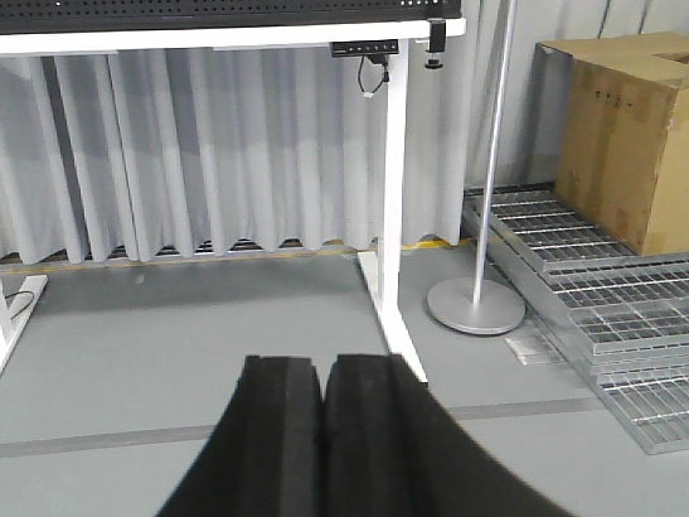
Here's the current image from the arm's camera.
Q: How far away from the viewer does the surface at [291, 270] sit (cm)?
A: Approximately 204.9 cm.
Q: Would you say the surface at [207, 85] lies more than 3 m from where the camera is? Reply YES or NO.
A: NO.
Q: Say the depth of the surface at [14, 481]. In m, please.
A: Approximately 1.280 m.
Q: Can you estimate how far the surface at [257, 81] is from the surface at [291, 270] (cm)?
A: Approximately 61.1 cm.
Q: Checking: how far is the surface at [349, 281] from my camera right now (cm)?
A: Approximately 199.2 cm.
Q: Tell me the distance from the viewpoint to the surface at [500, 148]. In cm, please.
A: Approximately 226.2 cm.
